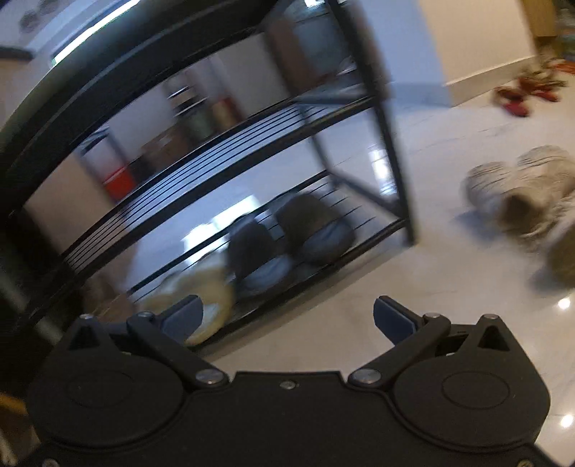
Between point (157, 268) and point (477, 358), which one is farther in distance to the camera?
point (157, 268)

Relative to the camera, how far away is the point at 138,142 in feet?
7.950

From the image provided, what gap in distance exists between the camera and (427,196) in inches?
19.58

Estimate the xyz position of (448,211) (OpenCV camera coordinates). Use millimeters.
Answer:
(301, -48, 438)

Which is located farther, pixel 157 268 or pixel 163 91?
pixel 163 91

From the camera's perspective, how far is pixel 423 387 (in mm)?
48

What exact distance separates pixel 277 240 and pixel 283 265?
49mm

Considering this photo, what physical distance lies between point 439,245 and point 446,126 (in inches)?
21.35

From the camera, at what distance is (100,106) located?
353mm

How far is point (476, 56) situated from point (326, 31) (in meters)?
1.897

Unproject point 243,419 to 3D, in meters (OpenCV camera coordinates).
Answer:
(-0.009, 0.036, 0.044)

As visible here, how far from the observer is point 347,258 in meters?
0.390

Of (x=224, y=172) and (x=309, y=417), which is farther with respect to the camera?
(x=224, y=172)

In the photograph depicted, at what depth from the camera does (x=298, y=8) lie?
6.168ft

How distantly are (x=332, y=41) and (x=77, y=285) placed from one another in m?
2.813

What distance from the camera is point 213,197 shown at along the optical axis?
1062 mm

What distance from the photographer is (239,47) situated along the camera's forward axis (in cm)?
203.0

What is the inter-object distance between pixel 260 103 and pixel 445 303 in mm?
2518

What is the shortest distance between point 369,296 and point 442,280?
0.116m

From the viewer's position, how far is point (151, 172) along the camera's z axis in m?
2.487

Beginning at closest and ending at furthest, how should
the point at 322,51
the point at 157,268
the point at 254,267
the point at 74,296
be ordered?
the point at 254,267
the point at 74,296
the point at 157,268
the point at 322,51

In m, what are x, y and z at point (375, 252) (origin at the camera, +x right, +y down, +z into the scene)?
(0.152, 0.027, 0.449)

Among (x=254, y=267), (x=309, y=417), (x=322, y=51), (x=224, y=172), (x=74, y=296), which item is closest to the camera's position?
(x=309, y=417)
